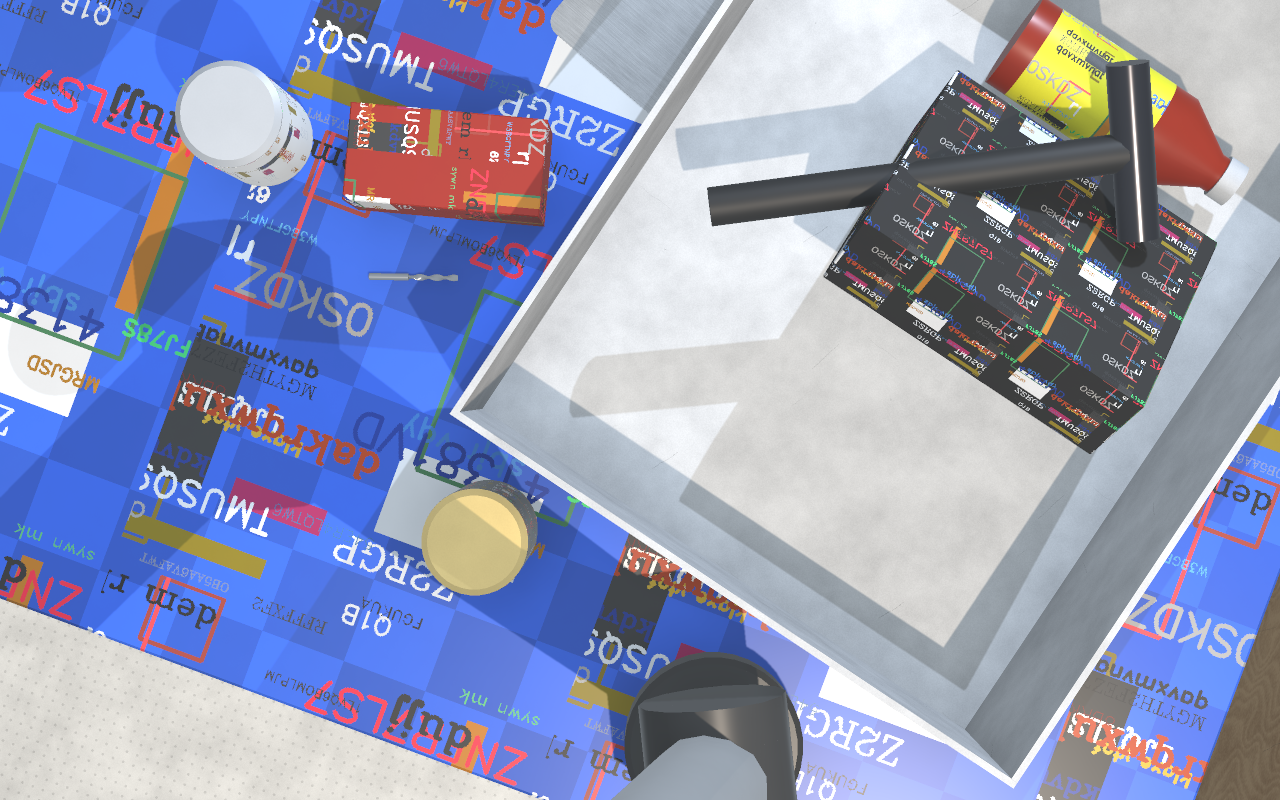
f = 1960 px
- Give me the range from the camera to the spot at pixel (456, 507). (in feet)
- 4.0 ft or so.
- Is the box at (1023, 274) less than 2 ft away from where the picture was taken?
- No
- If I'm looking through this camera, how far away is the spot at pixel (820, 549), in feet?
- About 4.3 ft.
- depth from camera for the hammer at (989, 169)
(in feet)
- Its depth is about 4.0 ft.
